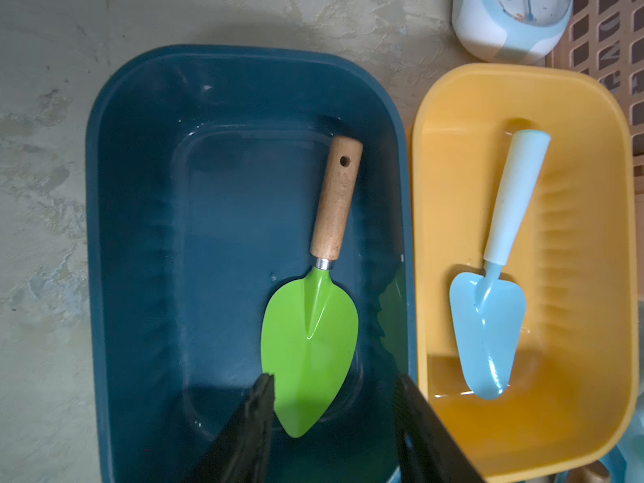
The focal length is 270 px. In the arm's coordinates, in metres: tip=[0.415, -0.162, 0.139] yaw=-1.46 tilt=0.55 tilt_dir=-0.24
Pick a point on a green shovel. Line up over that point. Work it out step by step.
Green shovel: at (310, 334)
Going straight down, the gripper lands at: (310, 314)
Gap right in the image ≈ 0.001 m
Gap up in the image ≈ -0.013 m
Image right, in the arm's axes = (cos(yaw), sin(yaw)) = (cos(-1.46), sin(-1.46)) = (0.111, -0.994)
Image up, in the arm's axes = (-sin(yaw), cos(yaw)) = (0.994, 0.111)
Move = gap right × image right + gap up × image up = 0.001 × (0.111, -0.994) + (-0.013) × (0.994, 0.111) = (-0.013, -0.002) m
Goal = tip + move = (0.415, -0.162) + (-0.013, -0.002) = (0.402, -0.164) m
Distance to move = √((-0.013)² + (-0.002)²) = 0.013 m
Already lined up (within 0.02 m)? 0.013 < 0.02, so yes
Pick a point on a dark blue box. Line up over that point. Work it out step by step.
Dark blue box: at (131, 209)
Going straight down, the gripper lands at: (310, 314)
Gap right in the image ≈ -0.104 m
Gap up in the image ≈ 0.066 m
Image right, in the arm's axes = (cos(yaw), sin(yaw)) = (cos(-1.46), sin(-1.46)) = (0.111, -0.994)
Image up, in the arm's axes = (-sin(yaw), cos(yaw)) = (0.994, 0.111)
Move = gap right × image right + gap up × image up = -0.104 × (0.111, -0.994) + 0.066 × (0.994, 0.111) = (0.054, 0.111) m
Goal = tip + move = (0.415, -0.162) + (0.054, 0.111) = (0.469, -0.051) m
Distance to move = √(0.054² + 0.111²) = 0.123 m
Already lined up (within 0.02 m)? 0.123 ≥ 0.02, so no
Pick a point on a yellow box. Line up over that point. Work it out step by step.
Yellow box: at (590, 250)
Going straight down, the gripper lands at: (310, 314)
Gap right in the image ≈ 0.213 m
Gap up in the image ≈ 0.043 m
Image right, in the arm's axes = (cos(yaw), sin(yaw)) = (cos(-1.46), sin(-1.46)) = (0.111, -0.994)
Image up, in the arm's axes = (-sin(yaw), cos(yaw)) = (0.994, 0.111)
Move = gap right × image right + gap up × image up = 0.213 × (0.111, -0.994) + 0.043 × (0.994, 0.111) = (0.066, -0.207) m
Goal = tip + move = (0.415, -0.162) + (0.066, -0.207) = (0.481, -0.369) m
Distance to move = √(0.066² + (-0.207)²) = 0.217 m
Already lined up (within 0.02 m)? 0.217 ≥ 0.02, so no
